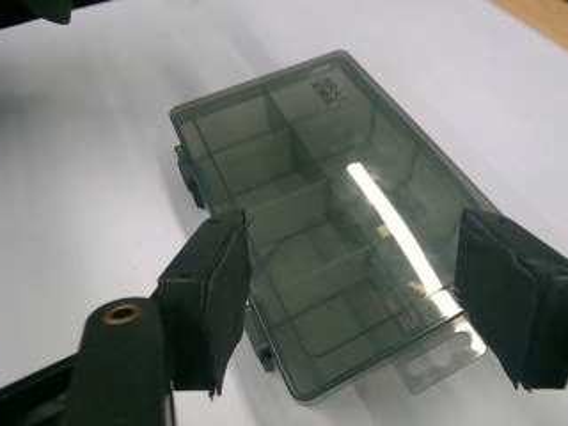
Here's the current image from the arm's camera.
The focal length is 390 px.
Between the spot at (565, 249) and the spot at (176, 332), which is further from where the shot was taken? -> spot at (565, 249)
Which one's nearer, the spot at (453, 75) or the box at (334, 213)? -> box at (334, 213)
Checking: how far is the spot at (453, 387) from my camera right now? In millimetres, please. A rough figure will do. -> 191
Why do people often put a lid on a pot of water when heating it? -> A lid keeps the heat in, so the water boils faster.
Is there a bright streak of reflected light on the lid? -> Yes, a bright streak of light is reflected on the lid.
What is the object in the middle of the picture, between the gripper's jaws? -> It is a see-through plastic storage box with compartments.
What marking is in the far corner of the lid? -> Small dark printed lettering
